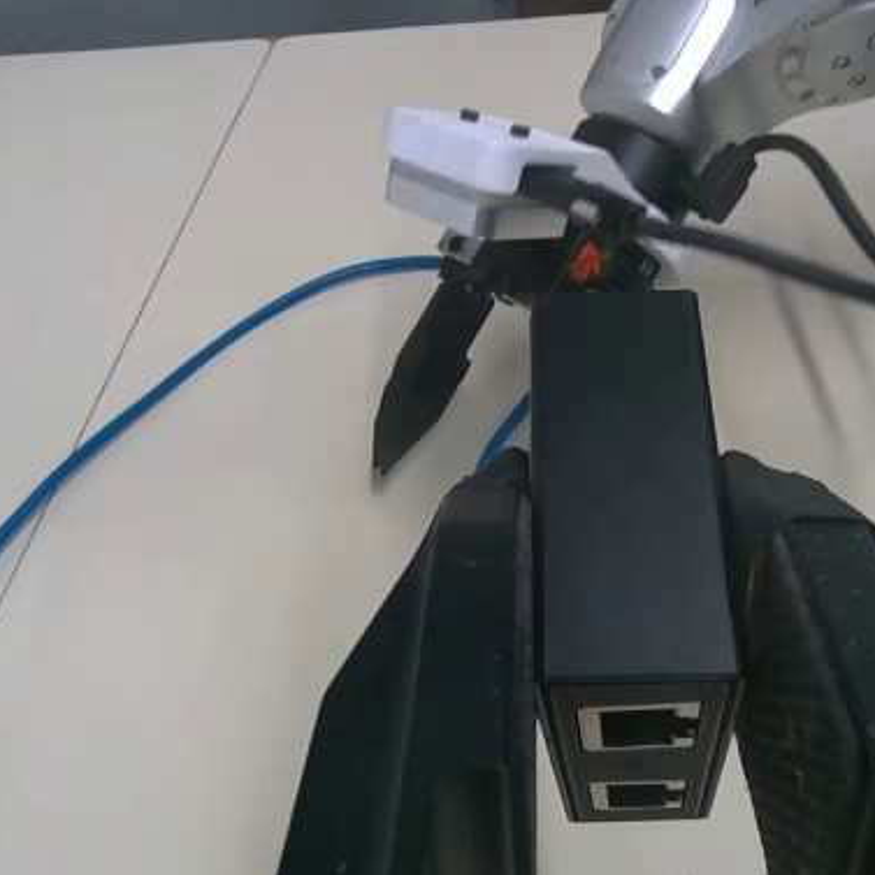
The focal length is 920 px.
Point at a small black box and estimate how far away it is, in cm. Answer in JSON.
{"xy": [639, 664], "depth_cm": 7.5}
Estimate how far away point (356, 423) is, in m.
0.345
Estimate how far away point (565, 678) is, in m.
0.076
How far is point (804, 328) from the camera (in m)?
0.361
